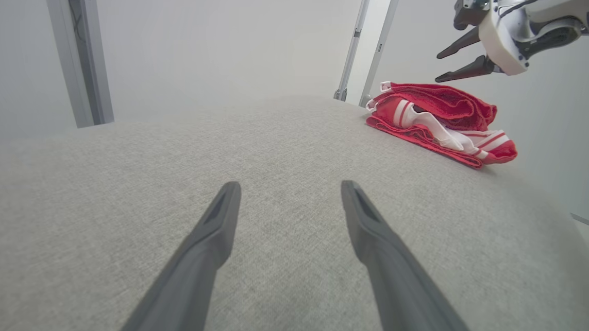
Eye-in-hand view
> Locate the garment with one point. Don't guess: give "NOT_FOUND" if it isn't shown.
(x=440, y=107)
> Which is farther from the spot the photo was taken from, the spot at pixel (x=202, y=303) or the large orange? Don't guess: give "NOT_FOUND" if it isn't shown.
NOT_FOUND
